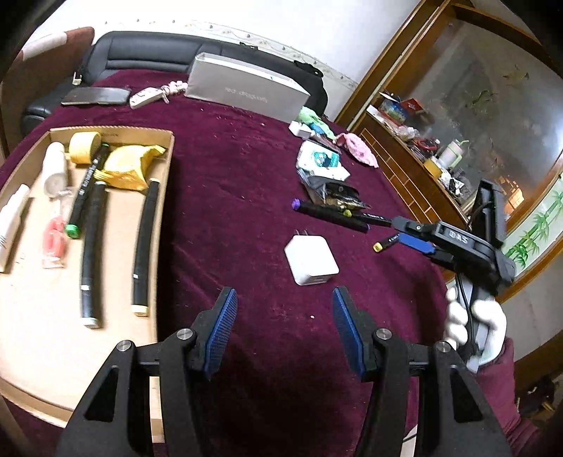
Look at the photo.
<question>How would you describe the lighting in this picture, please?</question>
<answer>Bright and fairly even.</answer>
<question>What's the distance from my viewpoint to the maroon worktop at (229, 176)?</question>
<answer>27.9 cm</answer>
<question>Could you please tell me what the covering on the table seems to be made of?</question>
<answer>It seems to be made of dark maroon fabric.</answer>
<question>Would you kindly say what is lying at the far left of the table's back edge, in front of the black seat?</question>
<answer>It looks like a smartphone lying flat.</answer>
